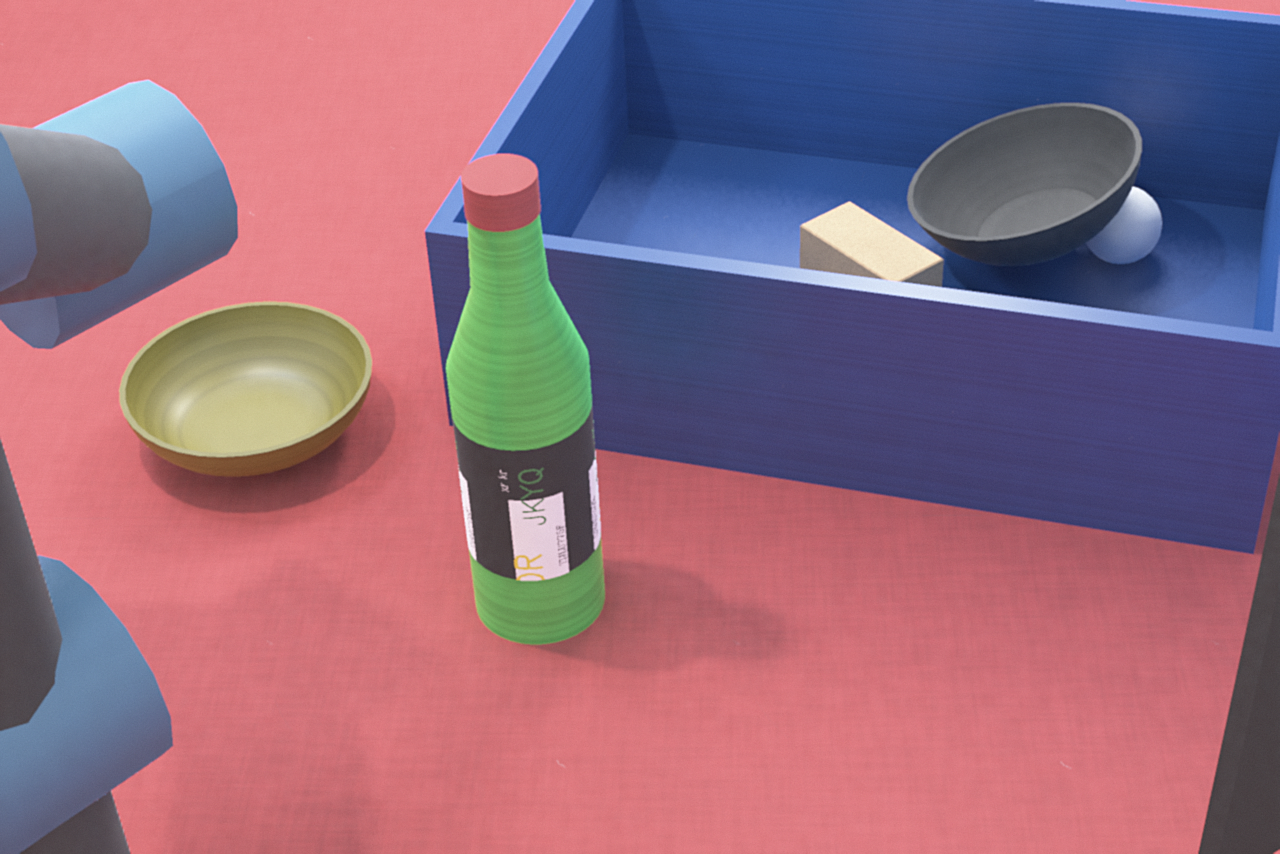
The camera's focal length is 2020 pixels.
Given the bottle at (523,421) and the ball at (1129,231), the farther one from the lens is the ball.
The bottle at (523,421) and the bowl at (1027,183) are 17 inches apart.
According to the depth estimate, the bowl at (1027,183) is 45 inches from the camera.
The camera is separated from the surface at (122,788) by 34 inches.
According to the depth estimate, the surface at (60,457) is 41 inches from the camera.
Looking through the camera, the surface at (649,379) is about 39 inches away.
